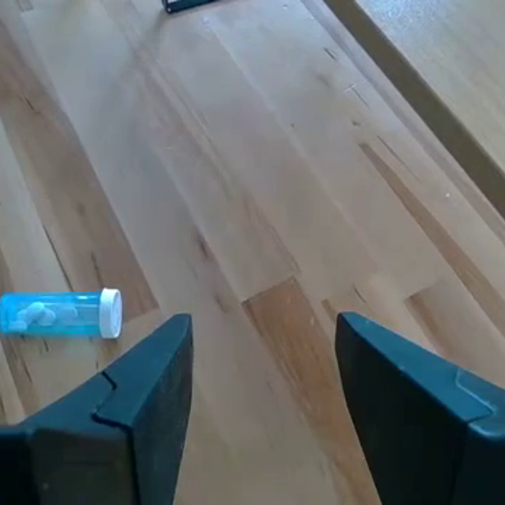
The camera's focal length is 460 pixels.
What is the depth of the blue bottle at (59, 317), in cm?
25.2
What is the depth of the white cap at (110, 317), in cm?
24.9
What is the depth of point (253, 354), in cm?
25.9
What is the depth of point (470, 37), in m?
0.169
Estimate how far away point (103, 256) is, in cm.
27.8
